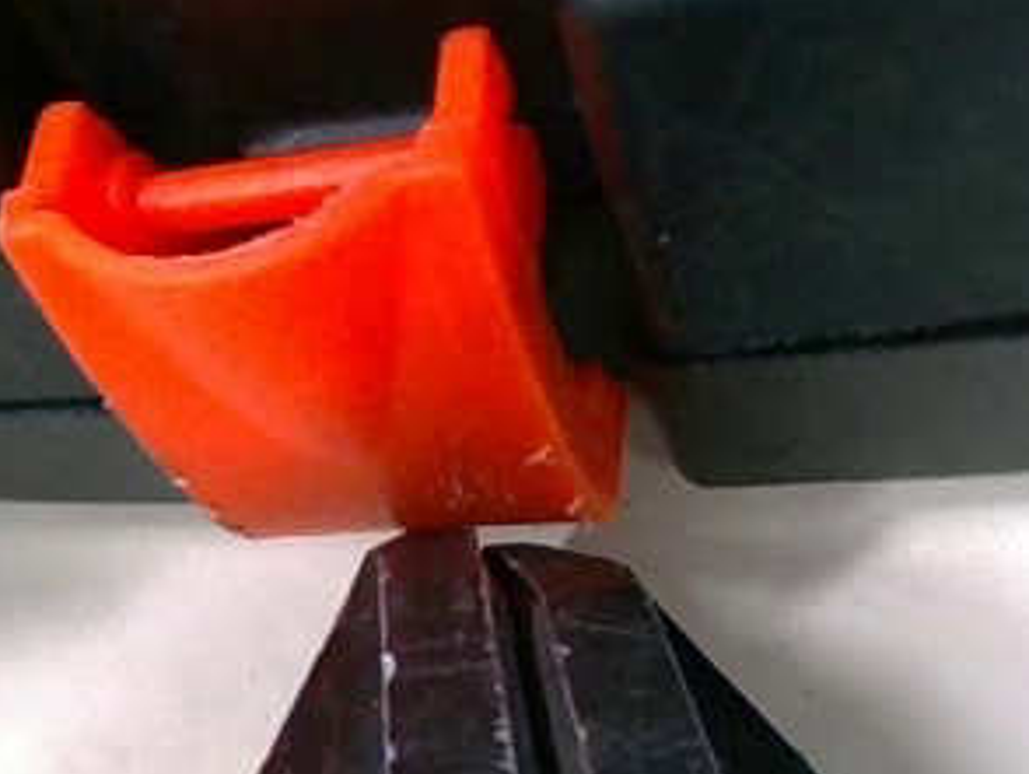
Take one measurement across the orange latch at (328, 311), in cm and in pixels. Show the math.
Actual span ≈ 2.7 cm
Opposite edges: (73, 359), (541, 271)
Span in pixels = √((541 − 73)² + (359 − 271)²) = 476 px
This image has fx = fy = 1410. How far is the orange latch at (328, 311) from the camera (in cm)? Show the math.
Distance = focal length × actual span / span in pixels = 1410 × 2.7 / 476 = 8.0 cm
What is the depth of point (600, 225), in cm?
8.1
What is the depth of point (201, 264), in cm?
7.4
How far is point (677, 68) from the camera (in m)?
0.06
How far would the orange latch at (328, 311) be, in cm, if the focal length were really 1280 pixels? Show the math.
Distance = focal length × actual span / span in pixels = 1280 × 2.7 / 476 = 7.3 cm
